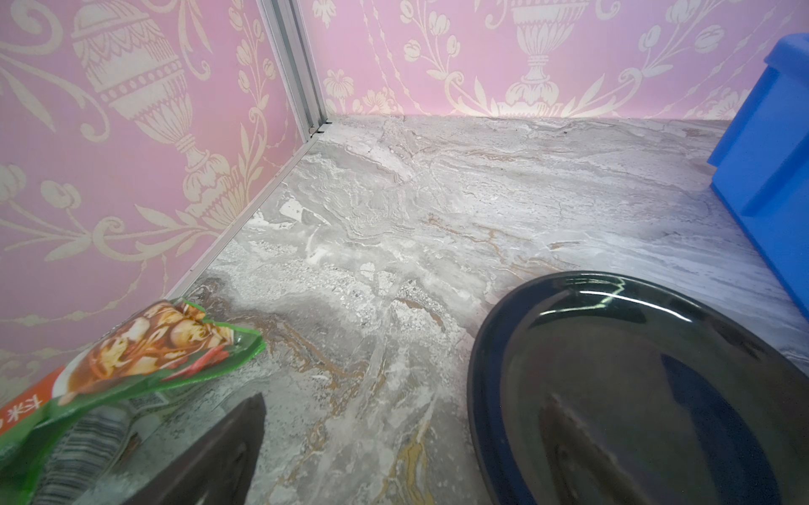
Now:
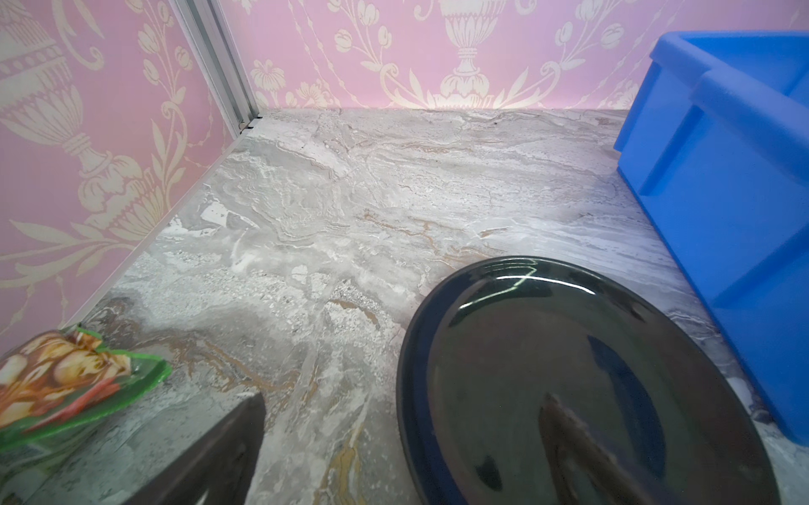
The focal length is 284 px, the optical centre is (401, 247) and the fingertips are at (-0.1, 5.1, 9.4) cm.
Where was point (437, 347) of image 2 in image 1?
[508, 357]
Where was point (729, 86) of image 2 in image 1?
out of view
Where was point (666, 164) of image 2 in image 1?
[782, 182]
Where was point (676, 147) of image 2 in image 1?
[797, 164]
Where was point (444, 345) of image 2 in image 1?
[514, 356]
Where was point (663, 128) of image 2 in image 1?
[779, 141]
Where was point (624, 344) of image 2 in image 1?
[727, 380]
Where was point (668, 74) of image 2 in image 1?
[789, 80]
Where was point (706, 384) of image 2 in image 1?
out of view
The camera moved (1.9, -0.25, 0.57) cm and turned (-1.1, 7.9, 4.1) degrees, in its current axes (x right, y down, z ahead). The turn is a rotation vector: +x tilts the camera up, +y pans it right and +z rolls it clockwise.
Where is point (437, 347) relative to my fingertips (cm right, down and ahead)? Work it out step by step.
Same point in image 1: (508, 357)
Lens distortion: small
With the camera's turn undone = (508, 357) rotated by (1.1, -7.9, -4.1) degrees = (472, 340)
Parallax in x = 472 − 437 = 35 px
Pixels from centre = 472 − 401 = 71 px
Depth = (focal length × move right − pixels from centre × move ahead) / parallax = (284 × 1.9 − 71 × 0.57) / 35 = (539.6 − 40.47) / 35 = 499.13 / 35 = 14.3 cm
Right of the camera ≈ 1.8 cm
Down from the camera ≈ 4.7 cm
Offset = (right, down, depth) − fingertips = (1.8, 4.7, 14.3) − (-0.1, 5.1, 9.4) = (1.9, -0.4, 4.9) cm
Between the fingers? no
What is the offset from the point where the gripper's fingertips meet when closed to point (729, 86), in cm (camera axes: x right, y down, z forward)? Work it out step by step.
Same point in image 1: out of view, so can't triangulate
Estimated depth ≈ 14.4 cm
Right of the camera ≈ 16.7 cm
Down from the camera ≈ -7.7 cm
Offset = (right, down, depth) − fingertips = (16.7, -7.7, 14.4) − (-0.1, 5.1, 9.4) = (16.8, -12.8, 5.0) cm
Between the fingers? no
